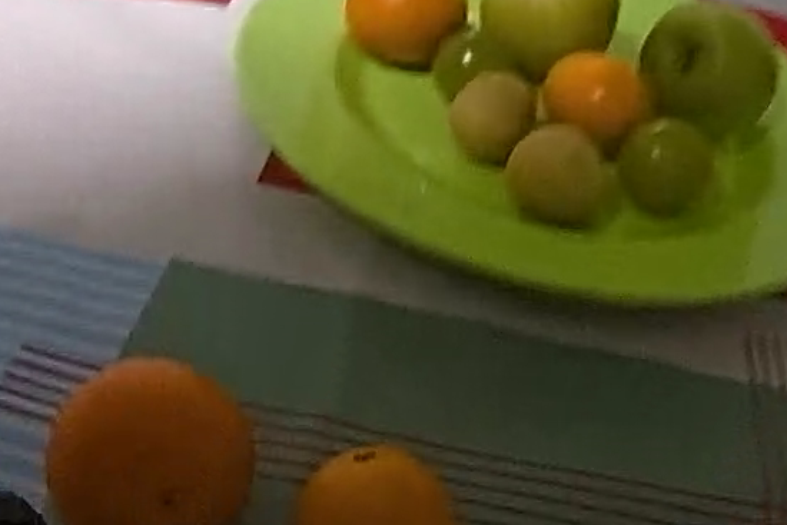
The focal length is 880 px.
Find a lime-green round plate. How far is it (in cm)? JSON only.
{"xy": [362, 133], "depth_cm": 26.2}
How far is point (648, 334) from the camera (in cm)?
23.6
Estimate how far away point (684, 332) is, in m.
0.24
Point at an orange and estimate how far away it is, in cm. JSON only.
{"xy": [148, 449], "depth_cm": 14.9}
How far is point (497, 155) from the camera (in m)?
0.26
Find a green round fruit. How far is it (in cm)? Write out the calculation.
Pixel: (664, 166)
Endpoints: (632, 131), (698, 198)
Size in the image = sqrt((698 - 632)**2 + (198 - 131)**2) = 94 px
True size ~ 2.8 cm
Distance from the camera = focal length * true size / size in the image = 880 * 2.8 / 94 = 26.2 cm
